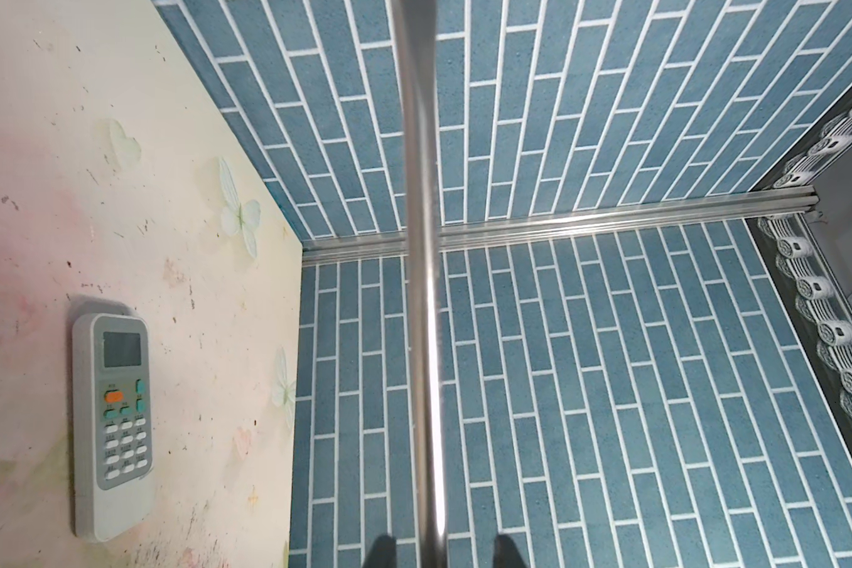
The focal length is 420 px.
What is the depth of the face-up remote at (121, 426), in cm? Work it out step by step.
Physical size ~ 5.1 cm
Opposite edges: (74, 428), (152, 426)
Apparent size = sqrt((152 - 74)**2 + (428 - 426)**2) = 78 px
Depth = focal length * physical size / apparent size = 420 * 5.1 / 78 = 27.5 cm
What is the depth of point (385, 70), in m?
0.504
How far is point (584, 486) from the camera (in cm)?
63.8
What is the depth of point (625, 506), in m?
0.624
